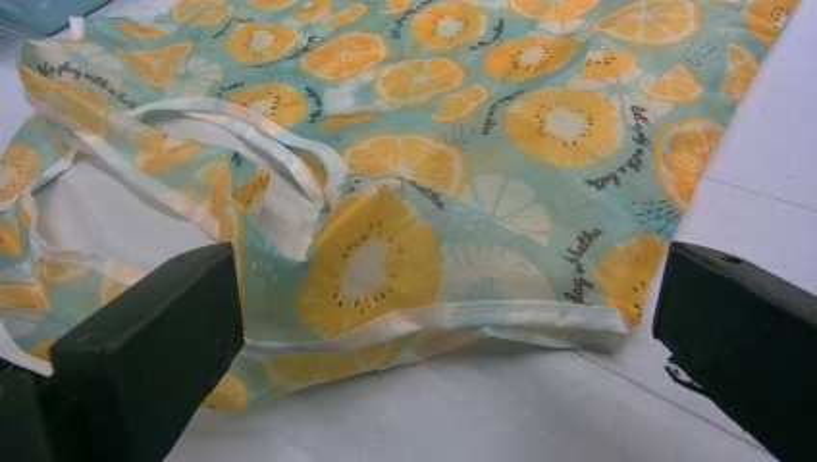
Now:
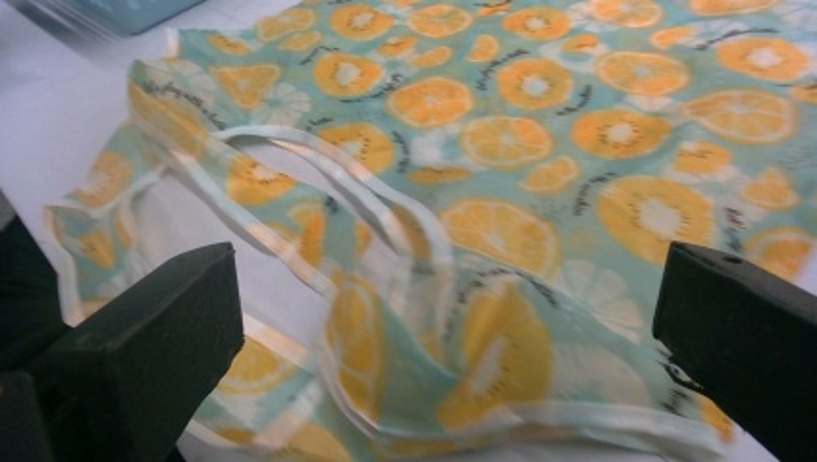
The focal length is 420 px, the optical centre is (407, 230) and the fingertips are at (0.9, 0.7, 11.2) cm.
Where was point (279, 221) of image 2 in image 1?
[187, 183]
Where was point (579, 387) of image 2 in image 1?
[474, 287]
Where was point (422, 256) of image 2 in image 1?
[327, 193]
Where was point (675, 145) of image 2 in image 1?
[582, 56]
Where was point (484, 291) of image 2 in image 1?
[354, 193]
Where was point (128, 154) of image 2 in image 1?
[36, 145]
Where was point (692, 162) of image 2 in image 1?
[597, 69]
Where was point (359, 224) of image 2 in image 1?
[260, 171]
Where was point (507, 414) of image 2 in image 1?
[400, 322]
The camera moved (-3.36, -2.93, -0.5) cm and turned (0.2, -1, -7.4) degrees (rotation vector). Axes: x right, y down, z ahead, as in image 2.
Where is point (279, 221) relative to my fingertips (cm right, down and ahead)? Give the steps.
In image 1: (187, 183)
Lens distortion: small
Without the rotation = (187, 183) rotated by (-0.2, 1, 7.4) degrees = (204, 158)
Parallax in x = 204 − 279 = -75 px
Pixels from centre = 204 − 407 = -203 px
Depth = (focal length × move right − pixels from centre × move ahead) / parallax = (420 × (-3.36) − (-203) × (-0.5)) / (-75) = (-1411.2 − 101.5) / (-75) = -1512.7 / (-75) = 20.2 cm
Right of the camera = (x − centre x) × depth / focal length = (279 − 407) × 20.2 / 420 = -6.2 cm
Down from the camera = (y − centre y) × depth / focal length = (221 − 230) × 20.2 / 420 = -0.4 cm
Offset = (right, down, depth) − fingertips = (-6.2, -0.4, 20.2) − (0.9, 0.7, 11.2) = (-7.1, -1.1, 9.0) cm
If I closed now, would that point be between the fingertips? no
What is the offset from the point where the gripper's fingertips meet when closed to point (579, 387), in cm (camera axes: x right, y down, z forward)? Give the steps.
In image 1: (474, 287)
Lens distortion: small
Without the rotation = (474, 287) rotated by (-0.2, 1, 7.4) degrees = (474, 297)
Parallax in x = 474 − 579 = -105 px
Pixels from centre = 474 − 407 = 67 px
Depth = (focal length × move right − pixels from centre × move ahead) / parallax = (420 × (-3.36) − 67 × (-0.5)) / (-105) = (-1411.2 − (-33.5)) / (-105) = -1377.7 / (-105) = 13.1 cm
Right of the camera = (x − centre x) × depth / focal length = (579 − 407) × 13.1 / 420 = 5.4 cm
Down from the camera = (y − centre y) × depth / focal length = (387 − 230) × 13.1 / 420 = 4.9 cm
Offset = (right, down, depth) − fingertips = (5.4, 4.9, 13.1) − (0.9, 0.7, 11.2) = (4.5, 4.2, 1.9) cm
If I closed now, would that point be between the fingertips? no
